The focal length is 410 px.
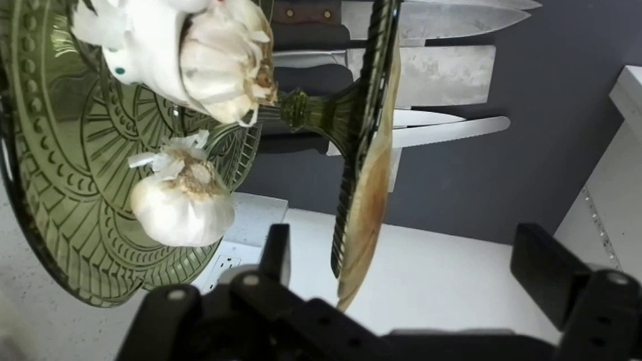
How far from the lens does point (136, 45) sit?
6.62 inches

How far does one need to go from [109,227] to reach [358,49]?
0.383 metres

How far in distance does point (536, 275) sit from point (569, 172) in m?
0.503

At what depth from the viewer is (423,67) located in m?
0.503

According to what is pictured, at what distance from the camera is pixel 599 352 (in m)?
0.080

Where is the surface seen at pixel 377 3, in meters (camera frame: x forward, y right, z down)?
(0.190, 0.026, -0.081)

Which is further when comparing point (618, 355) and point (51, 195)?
point (51, 195)

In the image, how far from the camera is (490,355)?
0.088 meters

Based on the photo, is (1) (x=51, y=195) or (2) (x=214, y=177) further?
(2) (x=214, y=177)

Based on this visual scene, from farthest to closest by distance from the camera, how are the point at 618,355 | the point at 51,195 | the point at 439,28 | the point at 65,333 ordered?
the point at 439,28 → the point at 65,333 → the point at 51,195 → the point at 618,355

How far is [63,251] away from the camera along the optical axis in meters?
0.169

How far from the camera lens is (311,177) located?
664 millimetres

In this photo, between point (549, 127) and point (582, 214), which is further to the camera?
point (582, 214)

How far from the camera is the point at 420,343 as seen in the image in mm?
90

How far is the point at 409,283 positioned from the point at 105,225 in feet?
1.633

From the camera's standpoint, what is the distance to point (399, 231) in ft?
2.272

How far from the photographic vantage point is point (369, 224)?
0.202 m

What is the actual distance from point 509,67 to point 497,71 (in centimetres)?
1.3

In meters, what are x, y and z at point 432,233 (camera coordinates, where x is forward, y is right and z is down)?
(0.690, 0.187, 0.089)

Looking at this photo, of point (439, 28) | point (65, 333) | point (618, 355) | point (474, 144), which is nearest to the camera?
point (618, 355)

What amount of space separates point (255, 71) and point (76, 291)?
118 millimetres

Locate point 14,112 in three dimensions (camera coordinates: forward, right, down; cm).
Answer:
(13.8, -10.2, -2.3)

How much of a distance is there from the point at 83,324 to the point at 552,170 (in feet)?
1.926
